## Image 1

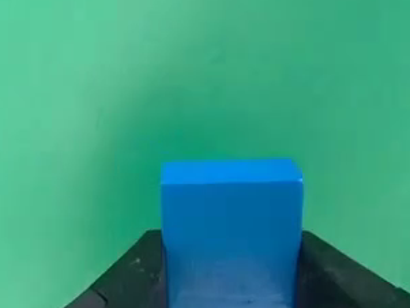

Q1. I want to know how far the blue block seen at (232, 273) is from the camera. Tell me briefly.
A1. The depth is 9.4 centimetres.

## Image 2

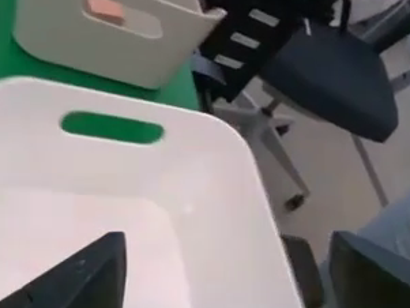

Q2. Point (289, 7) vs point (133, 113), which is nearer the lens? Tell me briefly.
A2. Should be point (133, 113).

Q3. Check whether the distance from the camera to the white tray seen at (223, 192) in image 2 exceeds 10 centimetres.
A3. yes

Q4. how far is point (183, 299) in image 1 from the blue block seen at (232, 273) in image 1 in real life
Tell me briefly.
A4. 1.2 centimetres or so.

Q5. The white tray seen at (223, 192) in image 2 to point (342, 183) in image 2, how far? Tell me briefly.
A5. About 157.4 centimetres, straight-line.

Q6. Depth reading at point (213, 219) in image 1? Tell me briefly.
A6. That's 9.1 centimetres.

